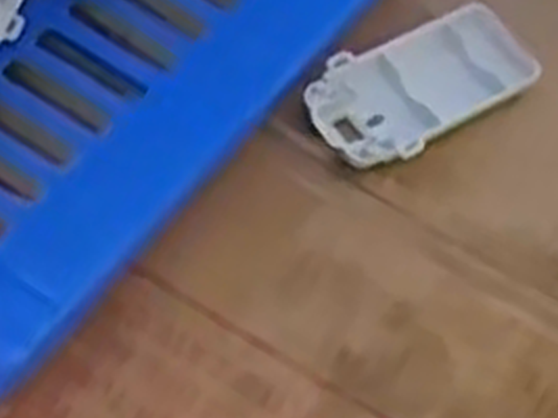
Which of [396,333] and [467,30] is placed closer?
[396,333]

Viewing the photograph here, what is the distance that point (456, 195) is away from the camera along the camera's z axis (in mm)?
535

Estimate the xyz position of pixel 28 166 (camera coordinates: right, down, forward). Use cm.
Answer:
(-9.7, -1.7, 54.5)

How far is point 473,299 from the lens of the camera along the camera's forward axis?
51.1 cm

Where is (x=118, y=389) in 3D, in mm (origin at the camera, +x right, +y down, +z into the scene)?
(-56, 63, 488)

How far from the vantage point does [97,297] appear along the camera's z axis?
49.2cm

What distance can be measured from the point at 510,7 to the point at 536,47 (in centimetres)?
2.2

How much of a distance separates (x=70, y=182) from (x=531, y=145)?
0.607 feet

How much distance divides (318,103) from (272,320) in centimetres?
9.1

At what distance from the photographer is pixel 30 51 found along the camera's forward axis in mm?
533

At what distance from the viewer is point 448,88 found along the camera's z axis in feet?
1.810

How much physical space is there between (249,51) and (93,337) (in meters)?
0.123

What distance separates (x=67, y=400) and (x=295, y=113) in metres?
0.146

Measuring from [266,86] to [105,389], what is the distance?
0.424 ft

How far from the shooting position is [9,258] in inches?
18.78

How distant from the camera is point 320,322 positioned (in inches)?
19.94

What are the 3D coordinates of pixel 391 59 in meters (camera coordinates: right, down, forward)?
(0.045, -0.060, 0.554)

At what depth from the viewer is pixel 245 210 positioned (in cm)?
52.4

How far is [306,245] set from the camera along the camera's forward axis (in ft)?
1.706

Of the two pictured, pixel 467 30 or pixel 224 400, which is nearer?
pixel 224 400
